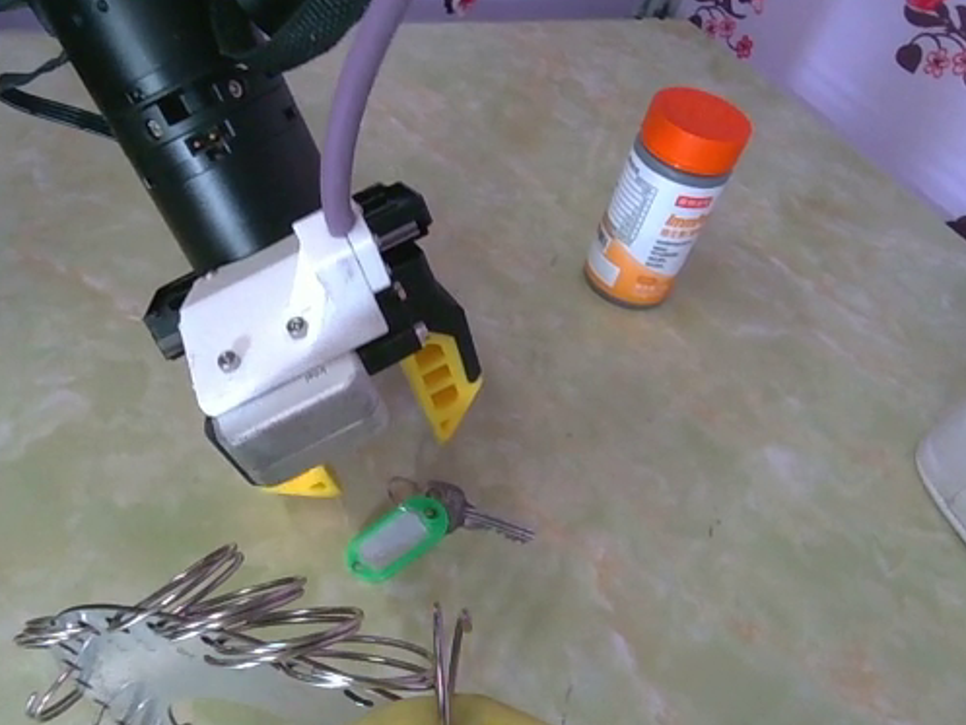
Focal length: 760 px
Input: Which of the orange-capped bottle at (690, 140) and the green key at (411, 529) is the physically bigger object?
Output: The orange-capped bottle
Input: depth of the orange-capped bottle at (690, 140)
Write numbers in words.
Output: Thirty-six centimetres
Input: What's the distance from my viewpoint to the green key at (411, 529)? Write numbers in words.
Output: Thirty-one centimetres
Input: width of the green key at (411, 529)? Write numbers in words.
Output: Two centimetres
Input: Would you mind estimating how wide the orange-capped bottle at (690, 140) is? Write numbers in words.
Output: Five centimetres
